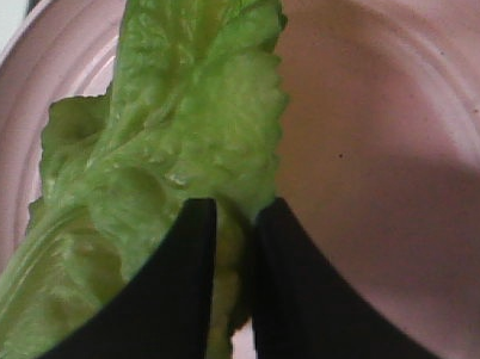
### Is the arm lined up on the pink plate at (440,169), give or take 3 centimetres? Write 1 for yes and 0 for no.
0

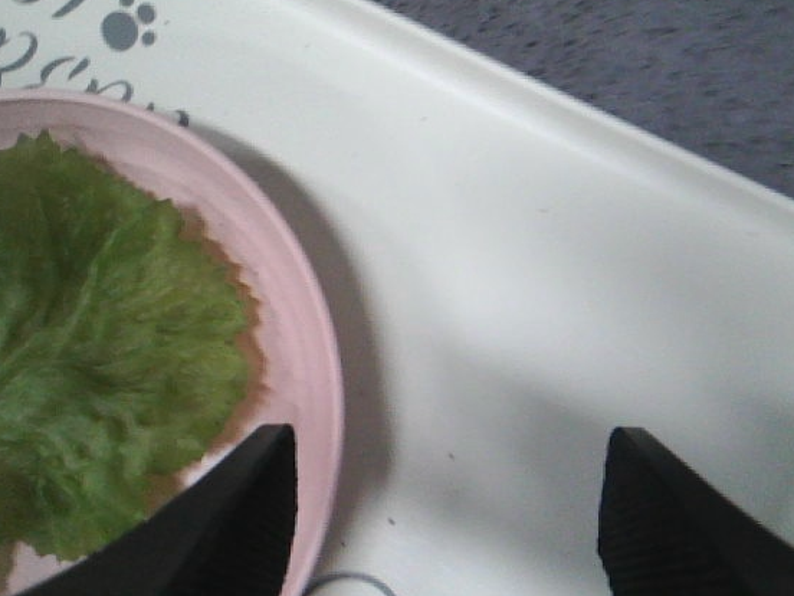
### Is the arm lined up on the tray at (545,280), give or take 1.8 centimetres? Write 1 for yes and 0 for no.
0

